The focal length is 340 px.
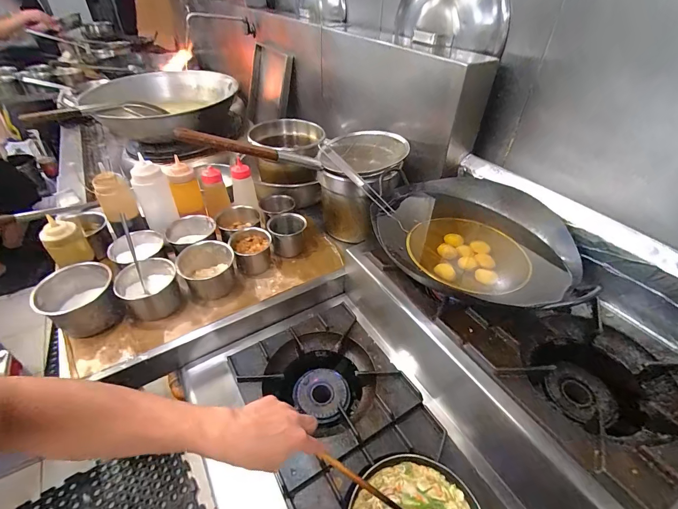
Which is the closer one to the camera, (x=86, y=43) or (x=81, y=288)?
(x=81, y=288)

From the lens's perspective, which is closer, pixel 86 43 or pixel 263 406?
pixel 263 406

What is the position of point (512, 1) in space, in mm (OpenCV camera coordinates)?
(392, -571, 765)

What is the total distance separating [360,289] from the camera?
868 mm

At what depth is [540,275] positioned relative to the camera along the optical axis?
2.301 feet

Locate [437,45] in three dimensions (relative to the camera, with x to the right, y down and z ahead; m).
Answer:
(0.236, -0.500, 0.812)

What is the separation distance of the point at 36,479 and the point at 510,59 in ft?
6.20

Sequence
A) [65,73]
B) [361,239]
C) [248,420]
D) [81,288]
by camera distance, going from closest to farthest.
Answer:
1. [248,420]
2. [81,288]
3. [361,239]
4. [65,73]

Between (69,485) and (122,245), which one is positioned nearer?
(122,245)

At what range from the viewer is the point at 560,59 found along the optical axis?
27.33 inches

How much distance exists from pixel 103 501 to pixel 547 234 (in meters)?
1.55

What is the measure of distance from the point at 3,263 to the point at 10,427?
2.02 metres

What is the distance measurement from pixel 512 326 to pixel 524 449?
0.21m

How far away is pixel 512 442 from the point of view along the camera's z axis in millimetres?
614

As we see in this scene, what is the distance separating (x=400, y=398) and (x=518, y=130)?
2.160 feet

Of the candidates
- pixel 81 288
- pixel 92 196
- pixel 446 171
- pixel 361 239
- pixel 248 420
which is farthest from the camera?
pixel 92 196

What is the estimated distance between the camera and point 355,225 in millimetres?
932

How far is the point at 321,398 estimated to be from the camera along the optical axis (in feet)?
2.45

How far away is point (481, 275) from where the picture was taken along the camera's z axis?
25.27 inches

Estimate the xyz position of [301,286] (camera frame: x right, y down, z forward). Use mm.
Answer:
(-90, 77, 819)

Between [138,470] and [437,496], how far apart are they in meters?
1.14

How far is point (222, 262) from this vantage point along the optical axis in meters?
0.82

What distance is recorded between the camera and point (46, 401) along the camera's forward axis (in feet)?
1.04
